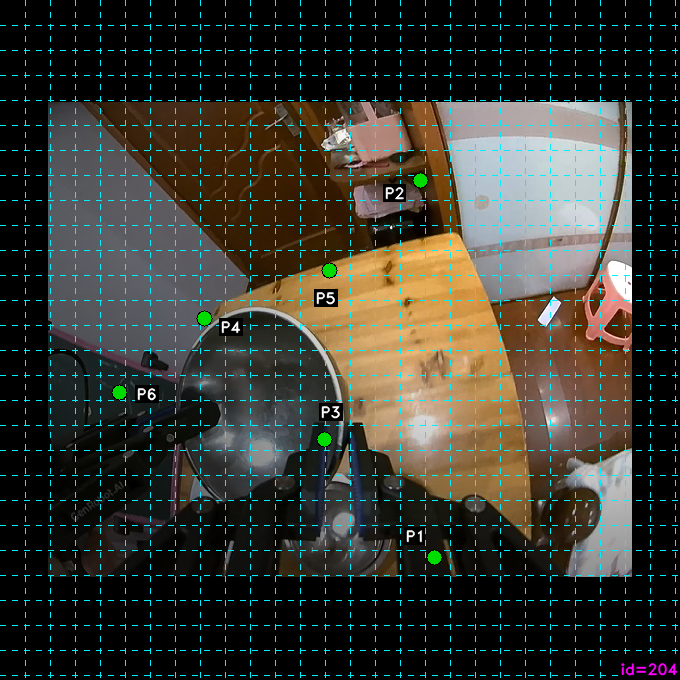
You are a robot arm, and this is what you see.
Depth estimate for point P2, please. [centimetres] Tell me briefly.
Looks like 81.7 centimetres.

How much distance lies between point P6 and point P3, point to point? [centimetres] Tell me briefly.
Around 86.6 centimetres, point to point.

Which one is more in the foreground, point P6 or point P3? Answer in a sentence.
Point P3 is nearer the lens.

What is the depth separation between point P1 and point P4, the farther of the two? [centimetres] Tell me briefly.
131.4 centimetres more distance.

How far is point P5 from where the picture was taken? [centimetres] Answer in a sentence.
The camera is 58.8 centimetres from point P5.

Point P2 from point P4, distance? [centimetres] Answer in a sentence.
My estimate is 127.0 centimetres.

